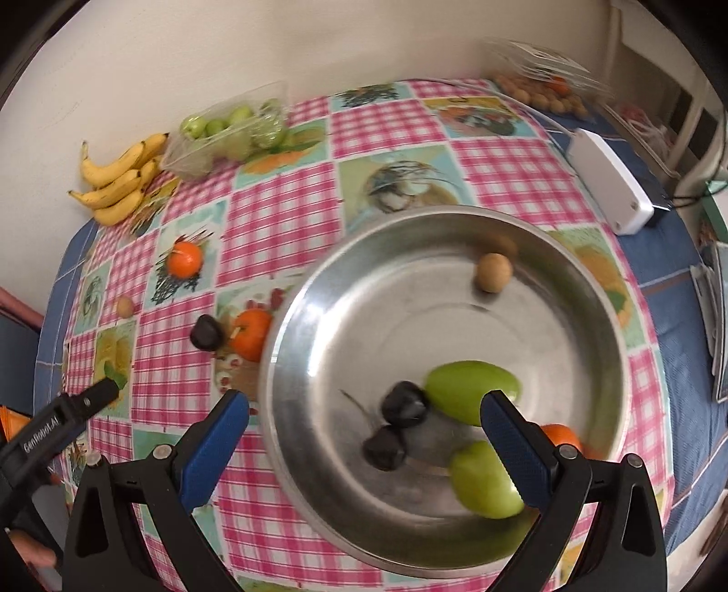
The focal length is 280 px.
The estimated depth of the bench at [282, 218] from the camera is 244 millimeters.
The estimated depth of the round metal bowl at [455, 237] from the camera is 185 millimeters.
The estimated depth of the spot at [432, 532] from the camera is 129 millimeters.
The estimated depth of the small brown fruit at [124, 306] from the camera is 234 millimeters.
